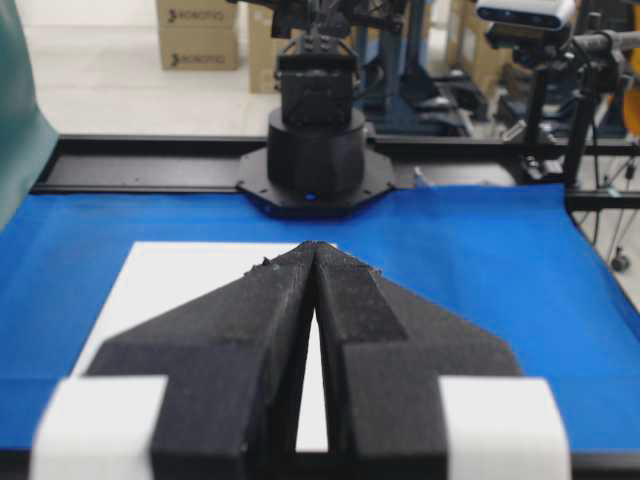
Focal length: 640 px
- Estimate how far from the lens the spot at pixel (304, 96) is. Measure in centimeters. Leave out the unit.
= 71
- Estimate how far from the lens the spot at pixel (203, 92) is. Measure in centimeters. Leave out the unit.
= 328
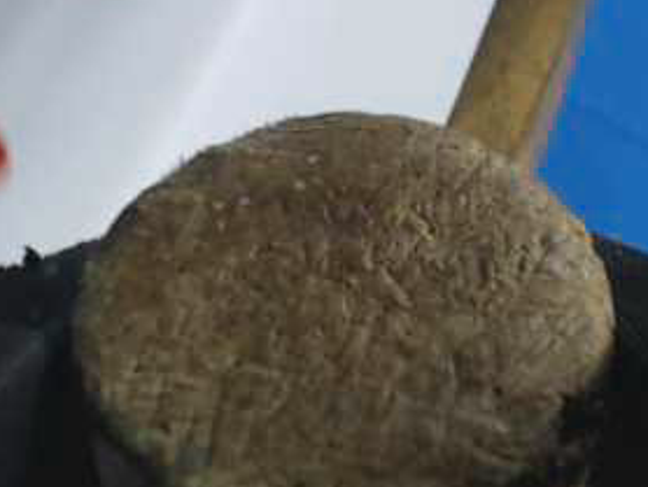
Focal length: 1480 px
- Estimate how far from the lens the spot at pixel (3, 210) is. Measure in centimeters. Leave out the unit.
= 31
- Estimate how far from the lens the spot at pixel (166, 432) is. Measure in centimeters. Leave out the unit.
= 10
